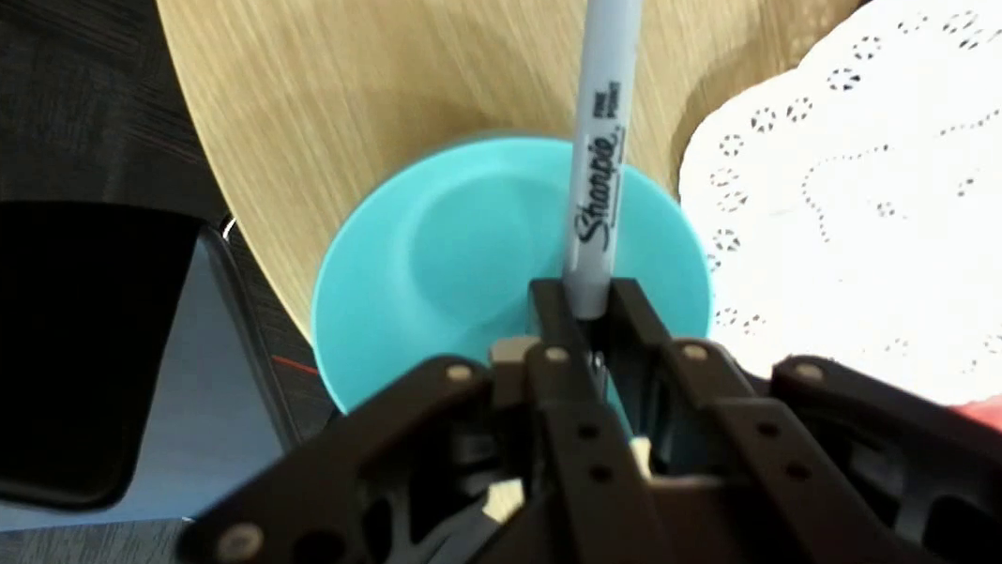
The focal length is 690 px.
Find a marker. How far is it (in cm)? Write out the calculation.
Position in the image: (602, 124)
Opposite edges: (577, 118), (628, 123)
Span in the image = sqrt((628 - 577)^2 + (123 - 118)^2) = 51 px
Real span ≈ 1.0 cm
Depth = focal length * real span / span in the image = 690 * 1.0 / 51 = 13.5 cm
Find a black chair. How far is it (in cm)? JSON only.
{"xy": [21, 330], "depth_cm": 43.2}
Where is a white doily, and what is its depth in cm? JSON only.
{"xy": [883, 190], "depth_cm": 33.1}
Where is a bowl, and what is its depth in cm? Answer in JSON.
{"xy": [452, 266], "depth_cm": 34.3}
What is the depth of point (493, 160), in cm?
31.2
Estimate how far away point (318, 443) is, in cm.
10.1
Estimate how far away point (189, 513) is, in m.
0.745
